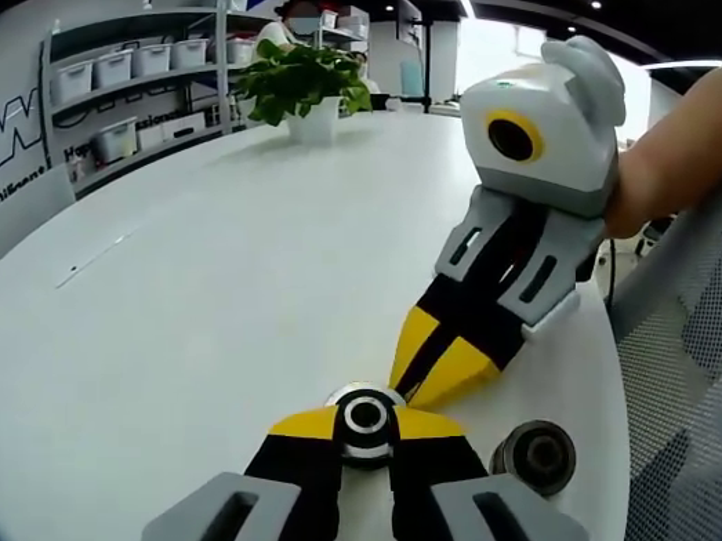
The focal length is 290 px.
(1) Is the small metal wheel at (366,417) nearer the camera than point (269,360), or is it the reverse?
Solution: The small metal wheel at (366,417)
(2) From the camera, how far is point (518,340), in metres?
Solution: Around 0.111 m
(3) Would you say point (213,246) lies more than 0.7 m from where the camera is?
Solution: No
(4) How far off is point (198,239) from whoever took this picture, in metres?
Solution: Around 0.300 m
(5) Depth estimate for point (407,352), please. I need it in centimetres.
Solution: Around 14.1 cm
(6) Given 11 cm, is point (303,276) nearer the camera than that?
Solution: No
